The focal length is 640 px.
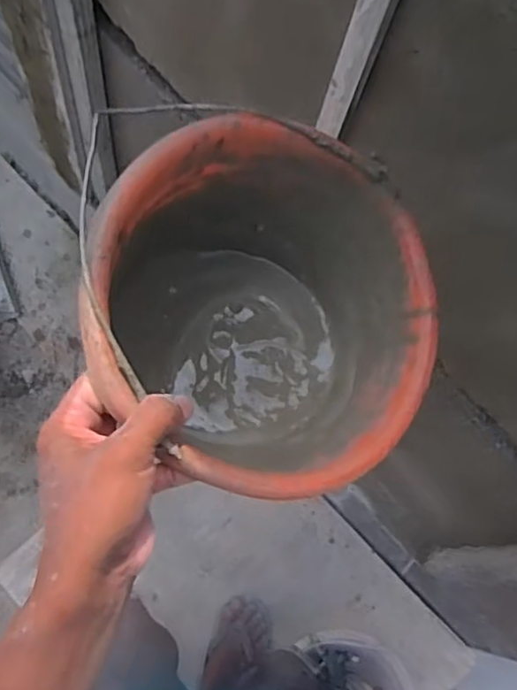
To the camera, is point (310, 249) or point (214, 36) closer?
point (310, 249)

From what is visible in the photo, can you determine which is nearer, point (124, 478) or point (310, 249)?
point (124, 478)

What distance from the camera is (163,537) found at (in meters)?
1.32

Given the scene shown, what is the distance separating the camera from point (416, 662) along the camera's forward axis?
124.1cm

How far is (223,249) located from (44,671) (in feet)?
1.15

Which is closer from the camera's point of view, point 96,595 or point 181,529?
point 96,595

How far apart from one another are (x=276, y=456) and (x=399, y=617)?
3.138 ft

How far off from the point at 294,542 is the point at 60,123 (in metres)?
0.92

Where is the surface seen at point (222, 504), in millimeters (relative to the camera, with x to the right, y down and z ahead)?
(-79, 346, 1350)

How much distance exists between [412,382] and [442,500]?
2.090 feet

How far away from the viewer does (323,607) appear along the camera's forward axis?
129.9cm

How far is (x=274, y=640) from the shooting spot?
1273mm

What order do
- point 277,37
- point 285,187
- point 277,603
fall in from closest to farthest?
1. point 285,187
2. point 277,37
3. point 277,603

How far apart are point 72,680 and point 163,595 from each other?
41.70 inches

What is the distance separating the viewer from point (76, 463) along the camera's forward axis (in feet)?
1.08

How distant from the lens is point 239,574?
133.3 centimetres

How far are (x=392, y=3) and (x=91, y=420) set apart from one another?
0.38 meters

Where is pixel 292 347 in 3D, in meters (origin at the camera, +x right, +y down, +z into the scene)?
(0.027, 0.004, 0.531)

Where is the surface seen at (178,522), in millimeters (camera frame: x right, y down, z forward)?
(-171, 381, 1334)

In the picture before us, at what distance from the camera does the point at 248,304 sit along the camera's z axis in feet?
1.80

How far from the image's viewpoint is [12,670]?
0.31m

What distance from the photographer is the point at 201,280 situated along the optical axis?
54.5 cm

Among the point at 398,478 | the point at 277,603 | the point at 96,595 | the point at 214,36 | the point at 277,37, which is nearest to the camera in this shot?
the point at 96,595
